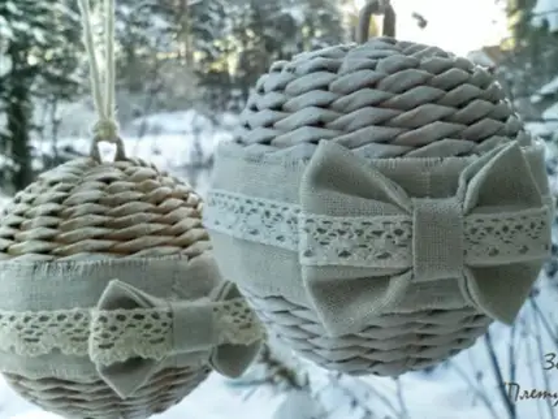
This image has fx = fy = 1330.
1. Depth of the fabric band around ball at (397, 232) from the viewer, in cm? Tell me briefly.
Roughly 38.8 cm from the viewpoint.
2. I'd like the distance from the camera to the bow knot center at (437, 238). In cm, please. Answer in a sentence.
That's 38.6 cm.
3. How far is the point at (37, 206) from me, looking through this camera, in cm? Tell me briefly.
Around 47.2 cm.
4. Between the fabric band around ball at (397, 232) and the white lace trim at (371, 232), how far is it, in cm? Tell me briefly.
About 0.8 cm, straight-line.
